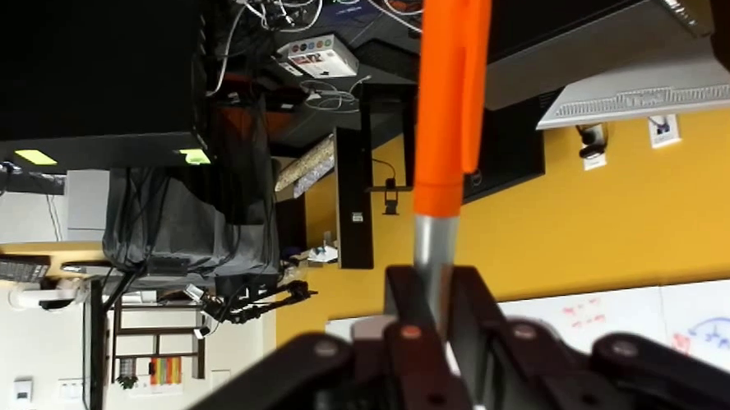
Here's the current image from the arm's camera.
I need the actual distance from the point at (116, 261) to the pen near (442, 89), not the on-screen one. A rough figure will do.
1.5m.
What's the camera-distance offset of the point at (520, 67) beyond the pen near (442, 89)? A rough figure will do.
1.1m.
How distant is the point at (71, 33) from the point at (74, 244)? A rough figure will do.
0.5m.
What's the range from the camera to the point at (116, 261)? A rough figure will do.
1.5m.
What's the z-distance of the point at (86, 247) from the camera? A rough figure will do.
1.5m.
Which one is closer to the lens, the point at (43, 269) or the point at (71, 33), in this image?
The point at (71, 33).
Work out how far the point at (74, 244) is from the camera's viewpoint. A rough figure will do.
1.5m.
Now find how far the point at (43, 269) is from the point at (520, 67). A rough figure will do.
1.3m.
